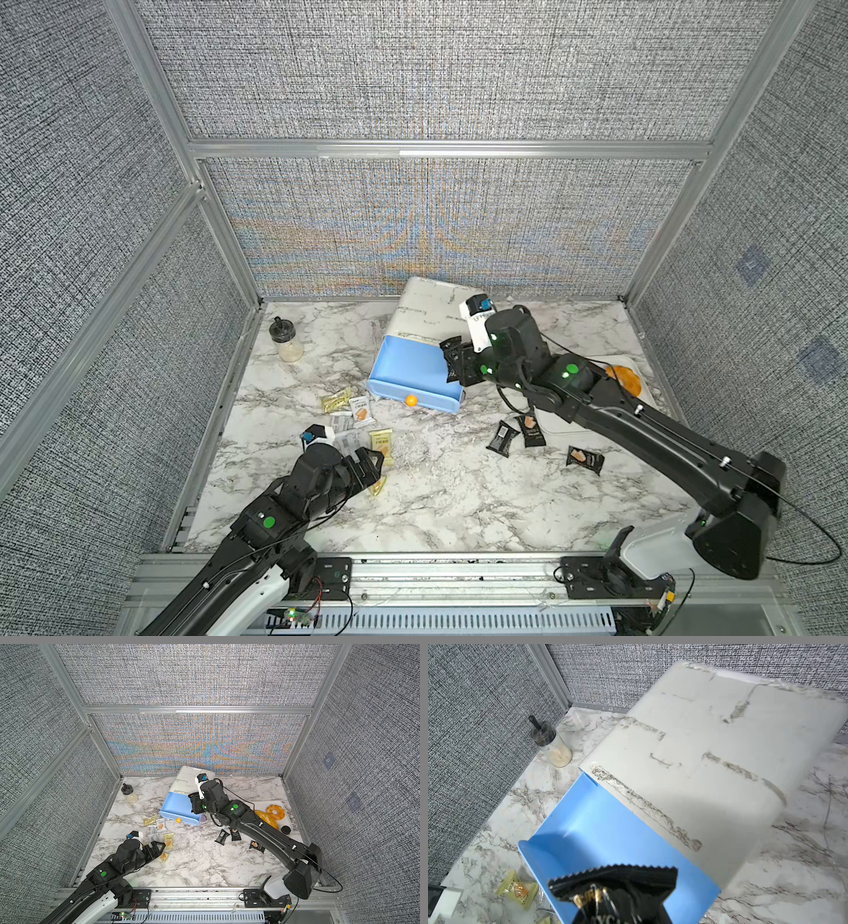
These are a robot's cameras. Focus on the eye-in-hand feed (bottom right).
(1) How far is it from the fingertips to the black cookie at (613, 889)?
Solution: 27 millimetres.
